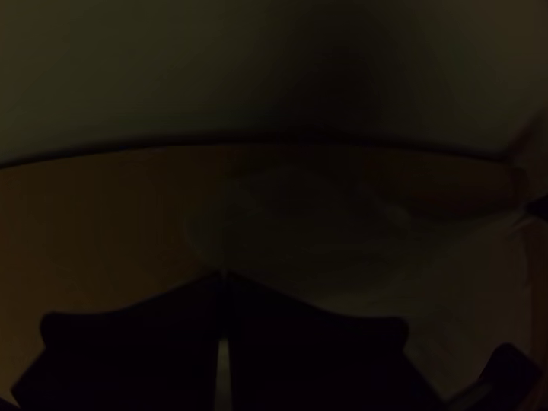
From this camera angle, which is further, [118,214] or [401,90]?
[401,90]

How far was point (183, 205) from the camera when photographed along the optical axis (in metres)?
0.207

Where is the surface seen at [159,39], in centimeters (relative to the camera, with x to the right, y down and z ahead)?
(-7.6, -12.2, 14.9)

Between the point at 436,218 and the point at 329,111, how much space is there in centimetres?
17.9

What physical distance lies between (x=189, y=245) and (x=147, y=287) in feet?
0.153

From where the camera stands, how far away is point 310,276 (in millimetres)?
180

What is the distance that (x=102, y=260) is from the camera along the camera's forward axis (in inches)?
6.71

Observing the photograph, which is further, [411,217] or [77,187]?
[411,217]

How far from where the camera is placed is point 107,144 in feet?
0.748

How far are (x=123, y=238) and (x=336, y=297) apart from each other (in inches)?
6.64

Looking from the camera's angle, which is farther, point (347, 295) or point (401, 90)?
point (401, 90)

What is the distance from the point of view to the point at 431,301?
232 mm

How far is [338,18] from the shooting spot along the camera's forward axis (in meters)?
0.164

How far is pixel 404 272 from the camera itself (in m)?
0.235

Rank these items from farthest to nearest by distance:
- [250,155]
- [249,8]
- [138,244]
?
[250,155]
[138,244]
[249,8]

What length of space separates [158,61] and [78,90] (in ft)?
0.250

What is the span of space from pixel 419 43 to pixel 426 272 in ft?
0.755

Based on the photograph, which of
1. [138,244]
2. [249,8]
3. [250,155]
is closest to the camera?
[249,8]

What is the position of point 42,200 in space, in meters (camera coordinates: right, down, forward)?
(-0.209, -0.005, 0.171)

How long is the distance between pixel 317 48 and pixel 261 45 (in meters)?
0.049

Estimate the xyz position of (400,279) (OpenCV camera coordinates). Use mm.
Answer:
(128, 71, 231)

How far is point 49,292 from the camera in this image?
14.6cm

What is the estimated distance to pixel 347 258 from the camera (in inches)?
7.66
